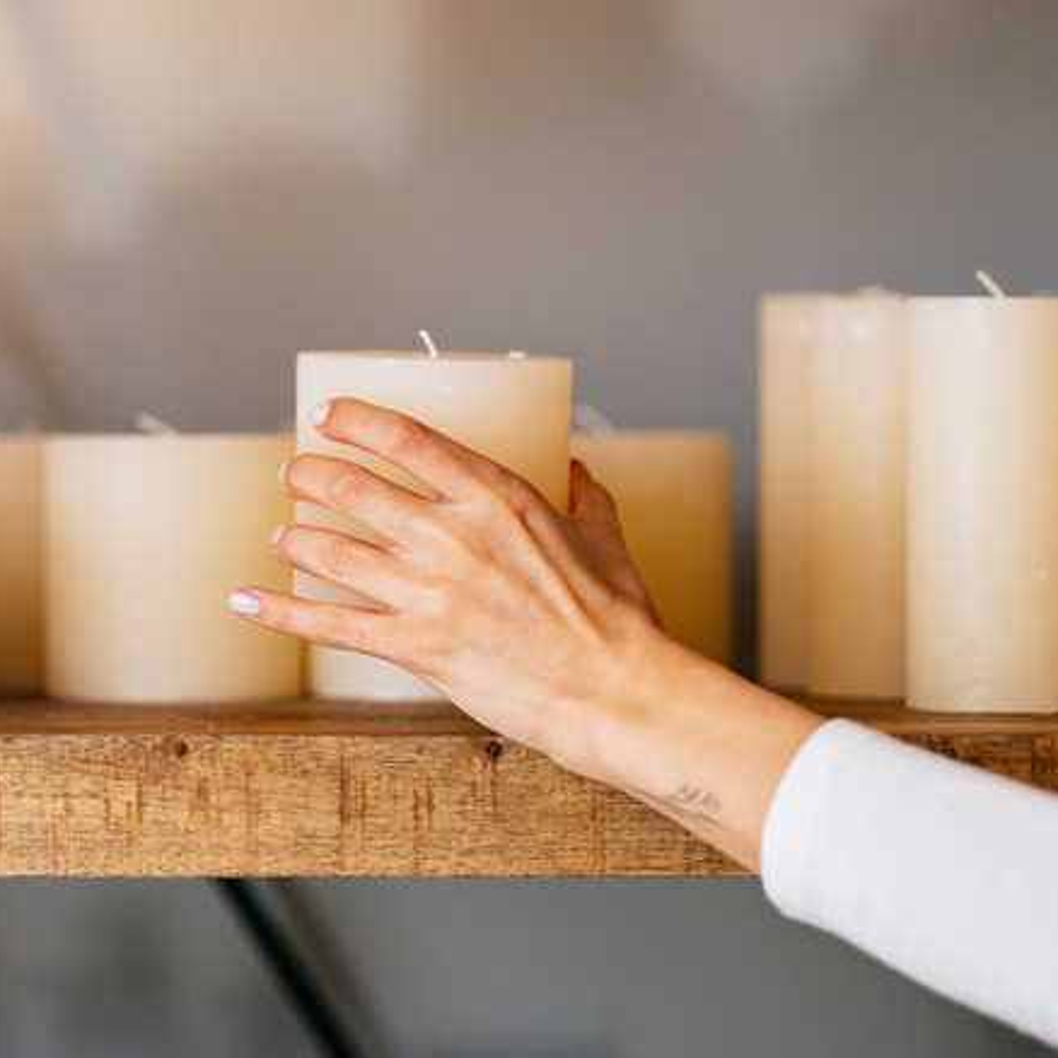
I'd like to know the distance between the cream pillar candle at 1003,506 and pixel 295,47. Tell me briefly.
Estimated: 15.9 in.
Distance of the cream pillar candle at 1003,506 from the lens? Tell me briefly.
Roughly 37.6 in from the viewpoint.
Please tell me the depth of pixel 90,411 as seen from the camera. Tell me briefly.
Pixel 90,411 sits about 46.8 in away.
Depth estimate for pixel 474,59, please. Tell me briefly.
Maybe 46.7 in.
Is the gap between the camera and pixel 295,47 smaller than 30 in?
no
i need the depth for pixel 725,39
Tell me briefly.
46.5 in, roughly.
